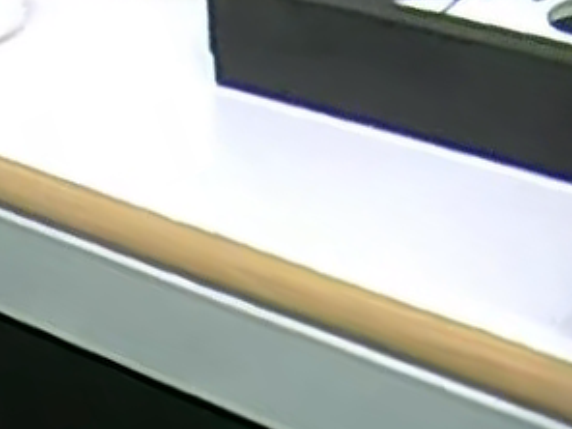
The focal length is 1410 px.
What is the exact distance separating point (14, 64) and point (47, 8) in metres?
0.031

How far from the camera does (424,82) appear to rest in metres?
0.387

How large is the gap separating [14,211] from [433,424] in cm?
13.5

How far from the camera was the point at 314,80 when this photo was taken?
40.7cm

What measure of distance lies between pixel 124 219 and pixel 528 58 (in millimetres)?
115

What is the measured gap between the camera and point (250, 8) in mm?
403

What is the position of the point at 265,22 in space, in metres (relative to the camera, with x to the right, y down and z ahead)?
(-0.006, -0.055, 0.403)

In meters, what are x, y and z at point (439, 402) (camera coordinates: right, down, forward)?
(0.038, 0.046, 0.348)

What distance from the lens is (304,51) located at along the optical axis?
402mm

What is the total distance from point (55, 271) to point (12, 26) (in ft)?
0.338

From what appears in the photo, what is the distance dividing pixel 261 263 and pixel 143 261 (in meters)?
0.040

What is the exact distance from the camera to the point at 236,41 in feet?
1.354

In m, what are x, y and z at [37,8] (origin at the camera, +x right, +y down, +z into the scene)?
(-0.085, -0.070, 0.478)

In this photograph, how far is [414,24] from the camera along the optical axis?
0.382m

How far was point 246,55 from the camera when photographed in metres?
0.415

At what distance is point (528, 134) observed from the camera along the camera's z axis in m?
0.387

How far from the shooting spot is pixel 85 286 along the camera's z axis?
1.323ft

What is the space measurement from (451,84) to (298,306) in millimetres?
77
